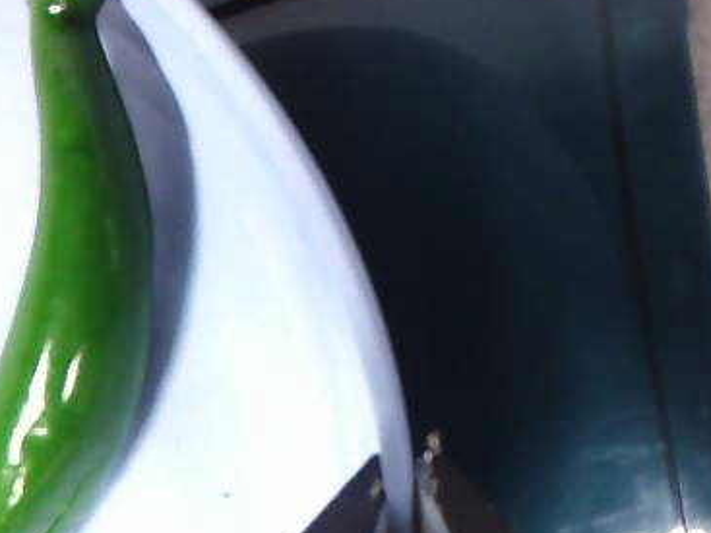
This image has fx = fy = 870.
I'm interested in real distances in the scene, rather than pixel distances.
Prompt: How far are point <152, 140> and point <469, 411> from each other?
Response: It's about 7.7 cm.

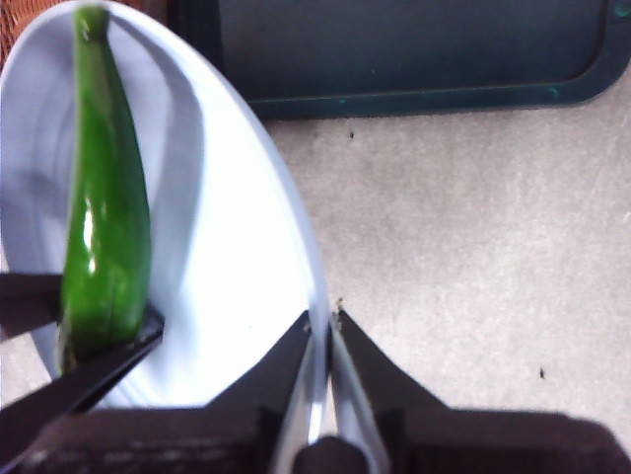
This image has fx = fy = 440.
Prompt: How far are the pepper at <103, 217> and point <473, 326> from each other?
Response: It's about 19.1 cm.

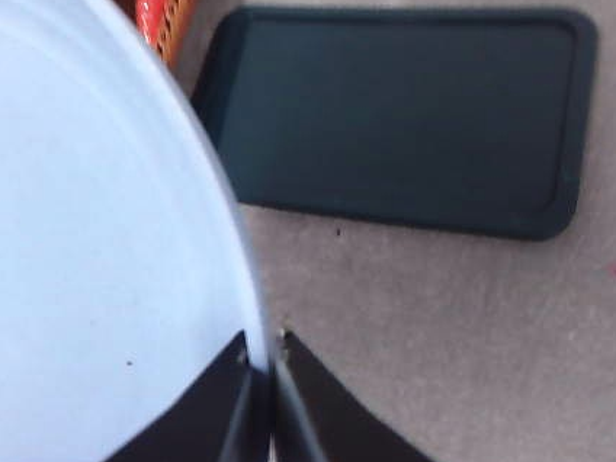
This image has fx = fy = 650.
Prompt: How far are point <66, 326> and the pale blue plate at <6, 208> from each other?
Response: It's about 3.3 cm.

